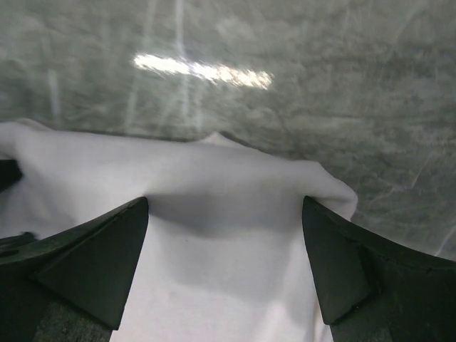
measured depth of the white cloth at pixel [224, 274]:
0.172 m
